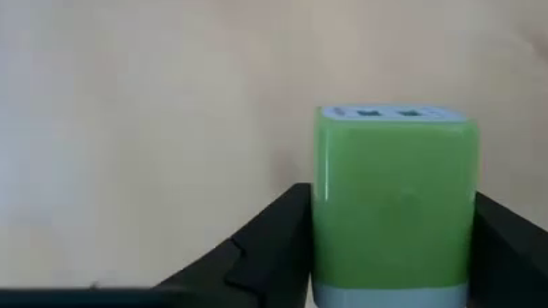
[request] ok so the surface at <352, 181> and the surface at <338, 71>, which one is further away from the camera in this shot
[reply] surface at <338, 71>
[request] The surface at <353, 52> or the surface at <70, 87>, farther from camera?
[reply] surface at <70, 87>
[request] How far does the surface at <147, 228> lie from the point of view of this shot, in cm?
[reply] 18
[request] Give me the range from the camera to the surface at <202, 124>. (in cm)
[reply] 16
[request] How much distance separates the camera from the surface at <282, 260>, in cm?
[reply] 7
[request] Distance of the surface at <147, 228> relative to the surface at <70, 87>, in cm?
[reply] 6
[request] How distant is the surface at <338, 71> from the surface at <282, 260>, in cm?
[reply] 8
